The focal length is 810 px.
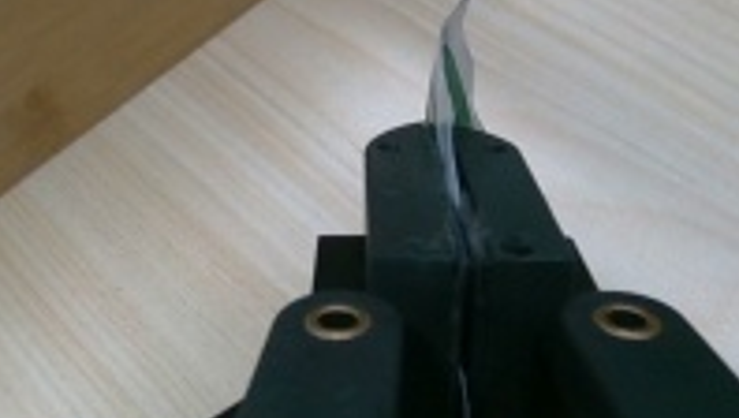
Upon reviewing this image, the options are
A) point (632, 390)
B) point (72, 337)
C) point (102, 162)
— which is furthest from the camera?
point (102, 162)

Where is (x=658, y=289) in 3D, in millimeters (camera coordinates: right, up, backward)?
(64, -17, -181)

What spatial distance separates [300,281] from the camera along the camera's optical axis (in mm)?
186

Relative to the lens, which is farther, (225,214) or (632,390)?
(225,214)

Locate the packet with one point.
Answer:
(460, 65)

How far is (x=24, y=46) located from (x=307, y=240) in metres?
0.08

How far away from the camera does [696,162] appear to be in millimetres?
197

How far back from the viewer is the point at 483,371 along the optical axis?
8.3 cm

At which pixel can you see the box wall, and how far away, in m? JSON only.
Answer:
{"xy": [1, 65], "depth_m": 0.178}

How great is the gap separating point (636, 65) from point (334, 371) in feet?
0.56

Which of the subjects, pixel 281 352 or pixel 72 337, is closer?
pixel 281 352

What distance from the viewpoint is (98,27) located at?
0.19 metres

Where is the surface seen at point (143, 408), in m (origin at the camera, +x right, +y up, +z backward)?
(-0.047, -0.042, -0.173)

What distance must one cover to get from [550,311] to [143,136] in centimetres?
15.2

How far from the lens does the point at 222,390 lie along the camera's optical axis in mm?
175

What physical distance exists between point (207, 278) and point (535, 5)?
0.12 meters

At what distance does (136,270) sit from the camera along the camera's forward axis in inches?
7.47

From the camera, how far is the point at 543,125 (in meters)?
0.20

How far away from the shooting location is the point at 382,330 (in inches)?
2.82
